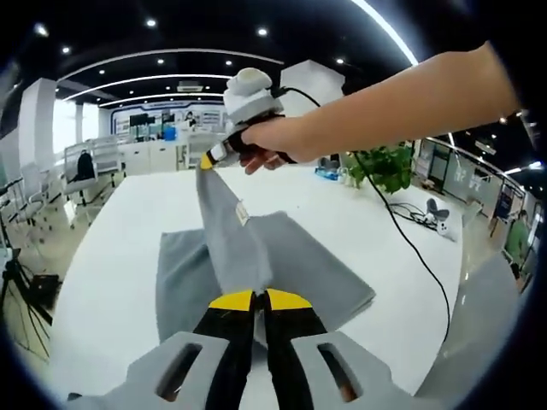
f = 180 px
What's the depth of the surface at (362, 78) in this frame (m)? Somewhere near 2.912 m.
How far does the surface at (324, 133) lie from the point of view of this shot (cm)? About 17.3 cm.
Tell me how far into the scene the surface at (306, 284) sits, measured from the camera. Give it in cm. About 30.3 cm.
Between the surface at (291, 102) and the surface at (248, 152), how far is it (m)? Close to 3.784 m.
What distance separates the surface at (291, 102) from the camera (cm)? Close to 334.6 cm.
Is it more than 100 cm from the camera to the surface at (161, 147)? Yes.
